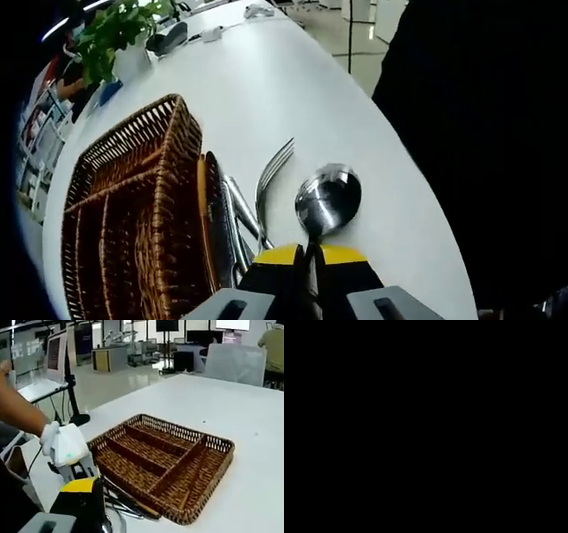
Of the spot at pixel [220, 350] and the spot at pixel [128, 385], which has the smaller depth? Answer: The spot at pixel [220, 350].
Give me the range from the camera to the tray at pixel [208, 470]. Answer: 0.400 meters.
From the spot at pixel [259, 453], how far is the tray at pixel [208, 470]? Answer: 0.168 meters.
